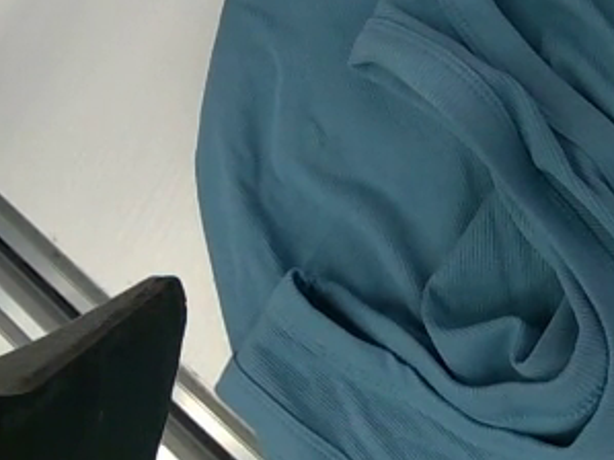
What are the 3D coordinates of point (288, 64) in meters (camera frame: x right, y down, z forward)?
(-0.007, -0.069, 0.338)

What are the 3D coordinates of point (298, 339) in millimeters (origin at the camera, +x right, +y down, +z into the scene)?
(-3, 45, 339)

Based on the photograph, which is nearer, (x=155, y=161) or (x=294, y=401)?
(x=294, y=401)

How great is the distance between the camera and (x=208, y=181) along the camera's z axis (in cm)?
36.1

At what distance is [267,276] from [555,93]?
5.62 inches

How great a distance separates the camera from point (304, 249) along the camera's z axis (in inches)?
13.66

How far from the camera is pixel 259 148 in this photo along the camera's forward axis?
35.1 cm

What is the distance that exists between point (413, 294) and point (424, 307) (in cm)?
1.1

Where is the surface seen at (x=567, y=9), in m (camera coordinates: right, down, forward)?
(0.100, -0.085, 0.296)

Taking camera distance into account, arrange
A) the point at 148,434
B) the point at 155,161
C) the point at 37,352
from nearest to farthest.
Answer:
the point at 37,352, the point at 148,434, the point at 155,161

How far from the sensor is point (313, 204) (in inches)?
13.53

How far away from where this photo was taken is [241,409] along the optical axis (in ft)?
1.17

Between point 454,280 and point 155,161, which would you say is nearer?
point 454,280

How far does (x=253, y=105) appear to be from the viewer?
34.8 centimetres

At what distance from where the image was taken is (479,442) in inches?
12.11

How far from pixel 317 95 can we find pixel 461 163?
0.07 metres

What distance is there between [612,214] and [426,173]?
0.08 meters

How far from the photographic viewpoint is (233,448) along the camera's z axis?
0.38m

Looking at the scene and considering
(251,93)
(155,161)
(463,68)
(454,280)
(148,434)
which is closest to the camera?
(148,434)

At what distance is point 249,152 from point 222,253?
0.05 metres

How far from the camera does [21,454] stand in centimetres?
9.6

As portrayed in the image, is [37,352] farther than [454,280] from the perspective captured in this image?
No

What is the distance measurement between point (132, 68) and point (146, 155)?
1.69 inches
